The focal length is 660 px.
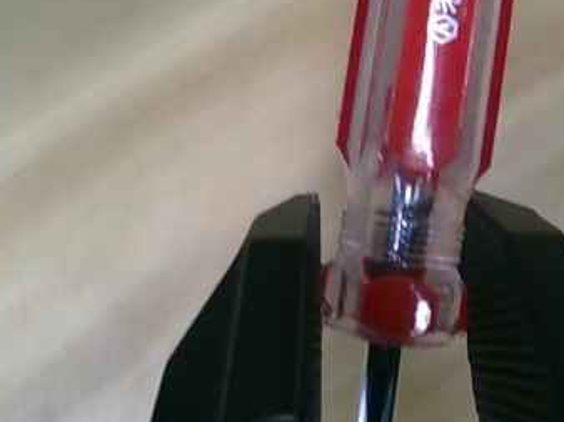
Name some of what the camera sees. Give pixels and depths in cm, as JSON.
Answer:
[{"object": "red-handled screwdriver", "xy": [429, 65], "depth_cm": 8.6}]

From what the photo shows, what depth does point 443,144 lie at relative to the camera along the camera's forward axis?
3.39 inches

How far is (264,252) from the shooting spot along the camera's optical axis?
81 mm

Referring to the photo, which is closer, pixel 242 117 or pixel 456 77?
pixel 456 77

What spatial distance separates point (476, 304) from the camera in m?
0.088

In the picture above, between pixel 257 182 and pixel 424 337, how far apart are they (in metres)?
0.089

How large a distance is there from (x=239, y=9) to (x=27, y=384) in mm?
108

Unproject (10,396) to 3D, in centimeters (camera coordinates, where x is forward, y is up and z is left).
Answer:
(16.6, -4.4, 6.4)

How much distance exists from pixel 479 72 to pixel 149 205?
0.104 meters

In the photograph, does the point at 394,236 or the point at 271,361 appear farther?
the point at 394,236

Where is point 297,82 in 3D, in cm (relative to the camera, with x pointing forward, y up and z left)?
(17.1, 3.4, -0.4)

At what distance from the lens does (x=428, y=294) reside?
86 mm

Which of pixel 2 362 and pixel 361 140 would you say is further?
pixel 2 362

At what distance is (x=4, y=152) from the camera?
175 millimetres

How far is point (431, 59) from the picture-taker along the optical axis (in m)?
0.086

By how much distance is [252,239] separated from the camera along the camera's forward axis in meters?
0.084

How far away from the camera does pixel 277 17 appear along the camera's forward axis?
0.174 metres

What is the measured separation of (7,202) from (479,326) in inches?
5.13
